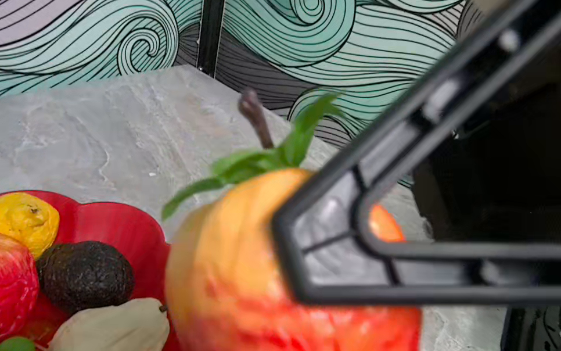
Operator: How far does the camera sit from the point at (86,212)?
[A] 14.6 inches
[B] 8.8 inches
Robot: [A] 14.6 inches
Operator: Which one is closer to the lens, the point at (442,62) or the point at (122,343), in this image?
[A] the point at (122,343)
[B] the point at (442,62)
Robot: [B] the point at (442,62)
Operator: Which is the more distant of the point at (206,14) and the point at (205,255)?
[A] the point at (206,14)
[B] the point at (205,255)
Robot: [A] the point at (206,14)
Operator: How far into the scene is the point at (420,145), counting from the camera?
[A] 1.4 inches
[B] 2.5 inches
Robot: [B] 2.5 inches
